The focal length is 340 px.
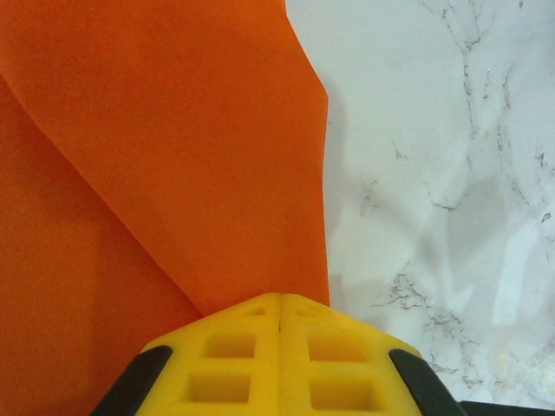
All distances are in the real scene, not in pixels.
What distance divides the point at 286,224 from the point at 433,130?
73 millimetres

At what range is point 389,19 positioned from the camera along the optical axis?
100 millimetres

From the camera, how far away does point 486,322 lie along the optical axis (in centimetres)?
18.1

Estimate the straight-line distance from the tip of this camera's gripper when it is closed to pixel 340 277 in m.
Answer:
0.024

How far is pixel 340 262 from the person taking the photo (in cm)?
10.6

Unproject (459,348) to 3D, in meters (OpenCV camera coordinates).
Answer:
(0.091, 0.071, 0.167)

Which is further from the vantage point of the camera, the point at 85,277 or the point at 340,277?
the point at 340,277

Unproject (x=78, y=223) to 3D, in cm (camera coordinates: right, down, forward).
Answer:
(-3.5, 0.3, 6.0)

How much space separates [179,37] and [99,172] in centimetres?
2.9

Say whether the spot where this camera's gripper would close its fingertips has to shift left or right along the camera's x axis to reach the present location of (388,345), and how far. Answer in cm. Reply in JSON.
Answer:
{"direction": "right", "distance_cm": 2.0}

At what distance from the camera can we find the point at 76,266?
6.1 centimetres

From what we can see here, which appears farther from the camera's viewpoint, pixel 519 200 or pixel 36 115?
pixel 519 200

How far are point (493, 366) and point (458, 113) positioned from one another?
15.8cm

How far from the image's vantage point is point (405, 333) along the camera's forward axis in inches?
5.33

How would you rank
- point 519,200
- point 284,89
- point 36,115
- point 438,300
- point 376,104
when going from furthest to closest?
1. point 519,200
2. point 438,300
3. point 376,104
4. point 284,89
5. point 36,115

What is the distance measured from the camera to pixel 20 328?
5.8 cm

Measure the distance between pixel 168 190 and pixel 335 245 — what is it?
0.055m

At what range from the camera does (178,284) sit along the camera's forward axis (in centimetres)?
7.2

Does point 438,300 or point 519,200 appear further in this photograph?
point 519,200

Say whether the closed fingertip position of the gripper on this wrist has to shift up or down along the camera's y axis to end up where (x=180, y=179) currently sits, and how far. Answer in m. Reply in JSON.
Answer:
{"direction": "up", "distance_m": 0.035}

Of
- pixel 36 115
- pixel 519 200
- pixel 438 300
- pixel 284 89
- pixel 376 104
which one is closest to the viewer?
pixel 36 115

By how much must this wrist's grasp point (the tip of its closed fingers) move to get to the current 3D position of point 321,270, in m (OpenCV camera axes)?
(0.012, -0.011, 0.001)

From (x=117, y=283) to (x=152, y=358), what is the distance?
0.016m

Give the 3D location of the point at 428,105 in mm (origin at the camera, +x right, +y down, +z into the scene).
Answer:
(54, -36, 119)

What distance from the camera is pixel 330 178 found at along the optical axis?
0.320ft

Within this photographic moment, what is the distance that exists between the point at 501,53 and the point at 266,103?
0.407 feet

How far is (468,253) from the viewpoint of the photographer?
0.155m
